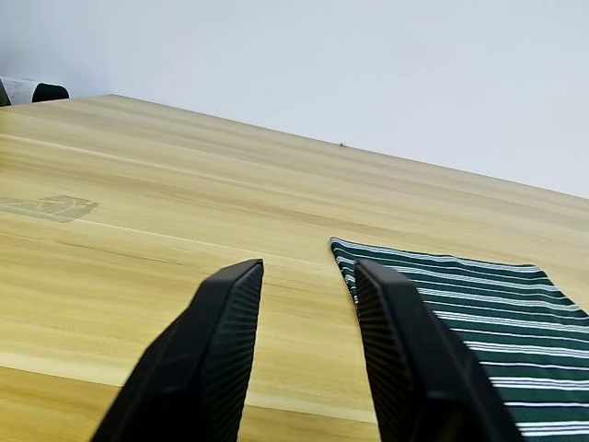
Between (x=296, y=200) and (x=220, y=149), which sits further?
(x=220, y=149)

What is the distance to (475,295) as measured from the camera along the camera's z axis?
1.034 feet

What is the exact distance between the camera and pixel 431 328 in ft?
0.203

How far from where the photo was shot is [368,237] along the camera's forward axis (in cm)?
39.3

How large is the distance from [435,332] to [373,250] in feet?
0.987

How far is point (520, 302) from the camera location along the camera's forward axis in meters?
0.320

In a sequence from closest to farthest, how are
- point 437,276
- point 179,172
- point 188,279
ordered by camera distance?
point 188,279 → point 437,276 → point 179,172

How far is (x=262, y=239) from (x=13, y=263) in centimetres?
21.4

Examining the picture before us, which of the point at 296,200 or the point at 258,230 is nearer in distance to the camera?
the point at 258,230

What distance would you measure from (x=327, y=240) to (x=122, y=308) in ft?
0.755

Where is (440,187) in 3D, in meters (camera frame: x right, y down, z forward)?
(0.351, -0.127, 0.692)

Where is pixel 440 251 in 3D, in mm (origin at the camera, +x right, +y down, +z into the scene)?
(201, 19, 396)

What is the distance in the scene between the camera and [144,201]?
0.337 metres

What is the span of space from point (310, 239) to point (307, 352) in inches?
6.43

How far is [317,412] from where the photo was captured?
6.89 inches

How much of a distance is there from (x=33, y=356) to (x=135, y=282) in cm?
7.7

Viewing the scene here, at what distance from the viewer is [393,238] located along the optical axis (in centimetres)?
40.6

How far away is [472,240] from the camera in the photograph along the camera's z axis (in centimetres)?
45.4

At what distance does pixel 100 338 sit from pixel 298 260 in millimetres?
184

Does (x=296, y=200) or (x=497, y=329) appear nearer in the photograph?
(x=497, y=329)

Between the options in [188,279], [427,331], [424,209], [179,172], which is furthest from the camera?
[424,209]

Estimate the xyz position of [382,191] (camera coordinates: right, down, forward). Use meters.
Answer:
(0.173, -0.096, 0.575)

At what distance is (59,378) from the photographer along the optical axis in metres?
0.160
